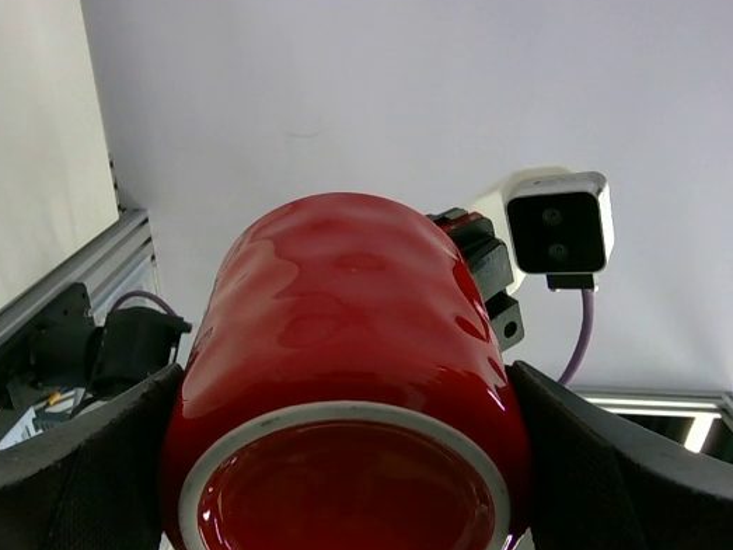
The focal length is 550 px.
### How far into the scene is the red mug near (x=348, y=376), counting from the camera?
about 9 centimetres

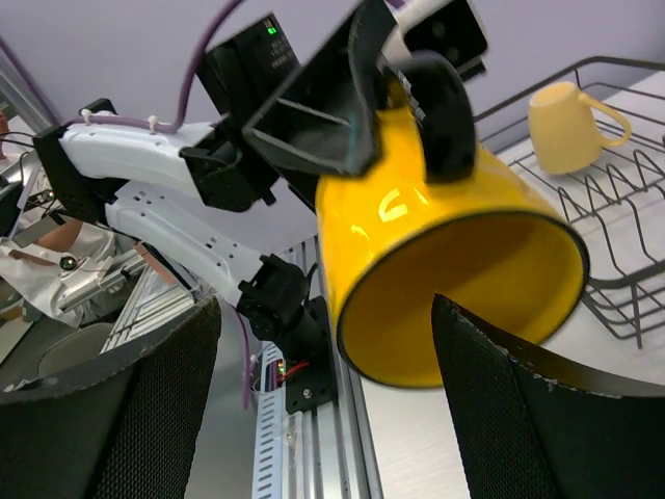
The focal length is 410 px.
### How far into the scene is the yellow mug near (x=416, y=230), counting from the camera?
about 12 centimetres

